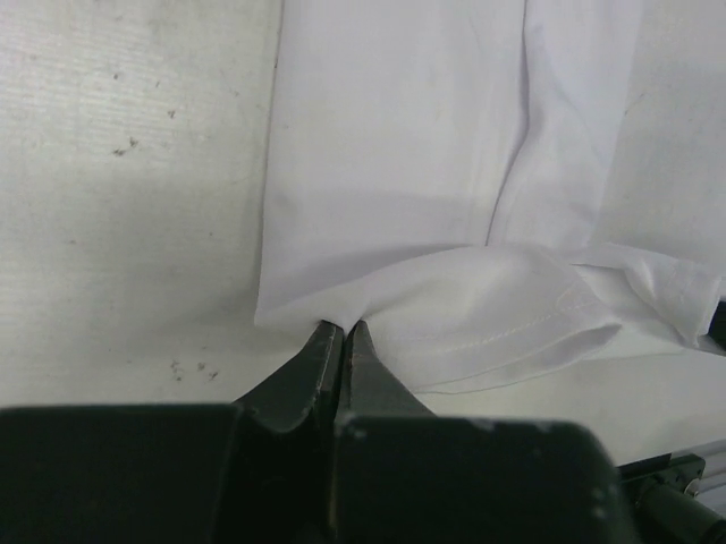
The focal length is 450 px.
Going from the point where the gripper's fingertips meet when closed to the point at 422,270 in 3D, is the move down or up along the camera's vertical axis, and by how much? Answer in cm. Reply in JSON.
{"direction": "up", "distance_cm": 2.1}

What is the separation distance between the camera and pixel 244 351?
21.9 cm

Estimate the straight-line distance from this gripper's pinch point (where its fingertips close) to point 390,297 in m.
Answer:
0.08

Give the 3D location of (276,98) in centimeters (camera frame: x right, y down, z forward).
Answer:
(-3.7, -8.0, 19.7)

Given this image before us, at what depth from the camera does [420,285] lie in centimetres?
23.1

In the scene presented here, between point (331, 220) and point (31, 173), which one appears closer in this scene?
point (31, 173)

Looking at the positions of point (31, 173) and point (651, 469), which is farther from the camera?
point (651, 469)

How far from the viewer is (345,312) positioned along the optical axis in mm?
211

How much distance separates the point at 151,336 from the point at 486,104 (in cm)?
20.8

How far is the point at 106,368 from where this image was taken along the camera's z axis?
19.3 cm

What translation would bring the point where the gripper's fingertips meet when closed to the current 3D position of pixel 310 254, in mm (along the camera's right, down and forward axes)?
(-20, -28, 69)

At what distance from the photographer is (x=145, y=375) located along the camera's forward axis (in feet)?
0.66

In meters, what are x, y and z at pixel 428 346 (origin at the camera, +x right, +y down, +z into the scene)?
(0.034, 0.035, 0.226)

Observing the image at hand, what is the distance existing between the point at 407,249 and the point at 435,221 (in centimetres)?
2.3

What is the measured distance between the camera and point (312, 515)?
0.07 metres

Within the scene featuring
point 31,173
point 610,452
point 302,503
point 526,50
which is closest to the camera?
point 302,503

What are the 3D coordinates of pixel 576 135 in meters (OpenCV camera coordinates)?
(0.135, -0.088, 0.275)

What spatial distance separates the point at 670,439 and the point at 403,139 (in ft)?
1.38

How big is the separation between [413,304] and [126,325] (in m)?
0.13

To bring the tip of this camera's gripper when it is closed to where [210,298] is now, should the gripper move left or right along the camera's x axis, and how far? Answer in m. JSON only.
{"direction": "left", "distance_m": 0.064}

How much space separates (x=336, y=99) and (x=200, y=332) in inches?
4.96

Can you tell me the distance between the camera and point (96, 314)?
186 millimetres

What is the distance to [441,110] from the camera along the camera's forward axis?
0.763 ft

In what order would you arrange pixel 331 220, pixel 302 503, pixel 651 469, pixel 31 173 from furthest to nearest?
pixel 651 469 → pixel 331 220 → pixel 31 173 → pixel 302 503

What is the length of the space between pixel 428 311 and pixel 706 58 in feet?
0.97

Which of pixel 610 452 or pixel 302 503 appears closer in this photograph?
pixel 302 503

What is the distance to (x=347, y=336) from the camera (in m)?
0.13
